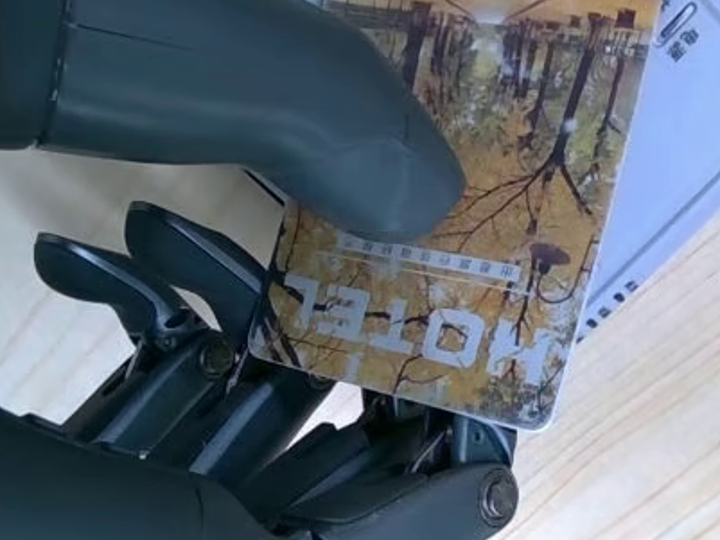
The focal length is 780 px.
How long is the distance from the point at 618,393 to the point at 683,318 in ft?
0.083

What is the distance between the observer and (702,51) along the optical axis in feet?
0.469

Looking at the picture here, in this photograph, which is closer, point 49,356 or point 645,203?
point 645,203

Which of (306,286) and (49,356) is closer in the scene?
(306,286)

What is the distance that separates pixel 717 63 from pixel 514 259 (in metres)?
0.061

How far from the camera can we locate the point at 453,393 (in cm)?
12.6

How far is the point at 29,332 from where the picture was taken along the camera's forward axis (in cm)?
19.7

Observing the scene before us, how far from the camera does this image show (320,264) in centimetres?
13.7

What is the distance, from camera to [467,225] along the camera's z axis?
0.126 metres

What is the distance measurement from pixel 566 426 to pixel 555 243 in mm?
92

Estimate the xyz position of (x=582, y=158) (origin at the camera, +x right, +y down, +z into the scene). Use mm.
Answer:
(35, -17, 119)

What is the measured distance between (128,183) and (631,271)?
0.116m

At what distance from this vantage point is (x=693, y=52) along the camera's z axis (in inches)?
5.63

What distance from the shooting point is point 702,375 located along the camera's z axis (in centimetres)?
19.0

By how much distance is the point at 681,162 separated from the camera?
0.149 meters

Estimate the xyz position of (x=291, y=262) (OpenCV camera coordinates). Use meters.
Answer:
(-0.012, -0.001, 0.140)

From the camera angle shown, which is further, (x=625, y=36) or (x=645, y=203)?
(x=645, y=203)

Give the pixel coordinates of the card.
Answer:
[485, 137]
